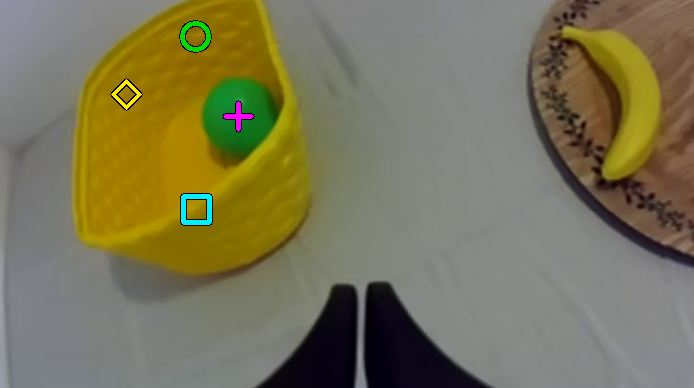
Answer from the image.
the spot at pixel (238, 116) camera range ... 407 millimetres
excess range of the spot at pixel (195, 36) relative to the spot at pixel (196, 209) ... 125 millimetres
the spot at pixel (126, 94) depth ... 441 millimetres
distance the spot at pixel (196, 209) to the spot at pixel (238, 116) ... 119 millimetres
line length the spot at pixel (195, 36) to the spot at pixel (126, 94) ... 85 millimetres
